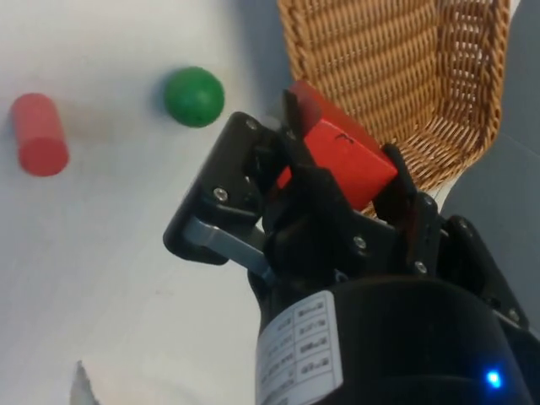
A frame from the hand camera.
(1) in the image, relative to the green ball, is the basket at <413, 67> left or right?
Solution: Right
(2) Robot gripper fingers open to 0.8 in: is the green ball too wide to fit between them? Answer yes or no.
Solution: Yes
